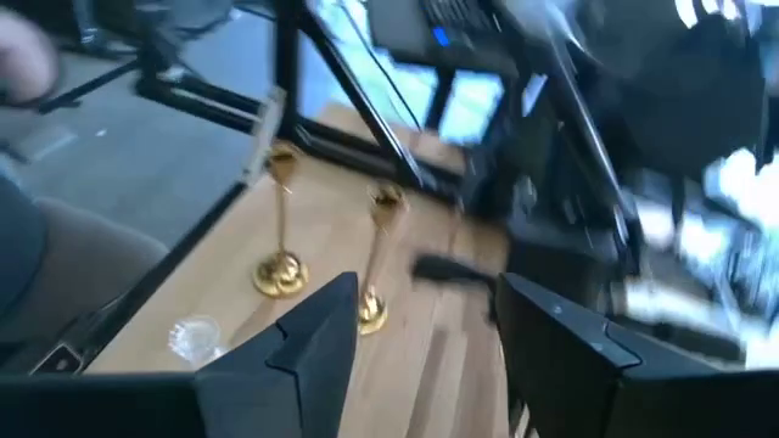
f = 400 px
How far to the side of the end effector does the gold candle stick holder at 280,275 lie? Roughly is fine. 15 cm to the left.
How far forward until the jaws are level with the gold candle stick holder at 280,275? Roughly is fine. Approx. 33 cm.
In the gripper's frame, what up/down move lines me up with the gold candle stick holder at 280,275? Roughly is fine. 18 cm down.
